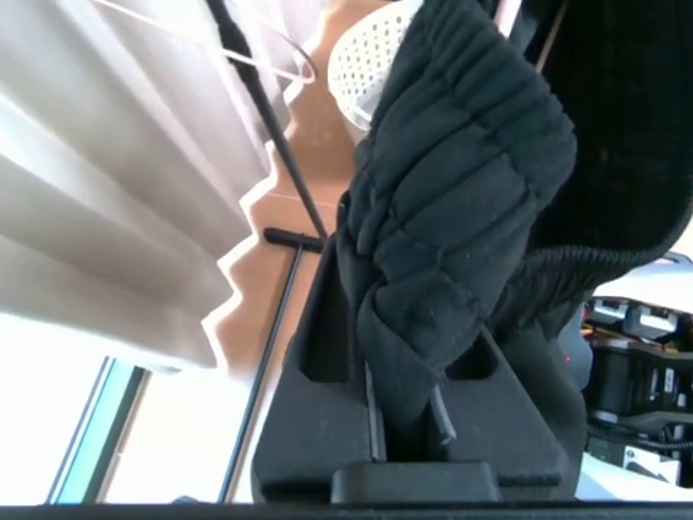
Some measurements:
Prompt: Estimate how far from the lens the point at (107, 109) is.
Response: 710 millimeters

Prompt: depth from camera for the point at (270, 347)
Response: 1306 millimeters

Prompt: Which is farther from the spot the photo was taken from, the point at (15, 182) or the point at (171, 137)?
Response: the point at (171, 137)

